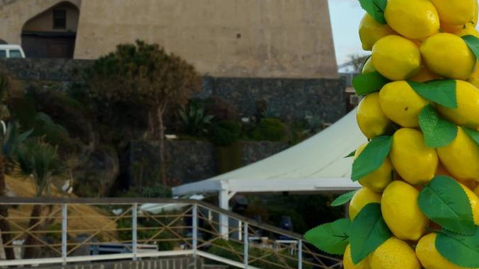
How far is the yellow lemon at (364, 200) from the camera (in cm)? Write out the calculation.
Edges: (347, 214), (380, 193)
Real span ≈ 18.7 cm
Apparent span = √((380 - 347)² + (214 - 193)²) = 39 px
Focal length ≈ 1170 px
Depth = focal length × real span / apparent span = 1170 × 18.7 / 39 = 561.0 cm
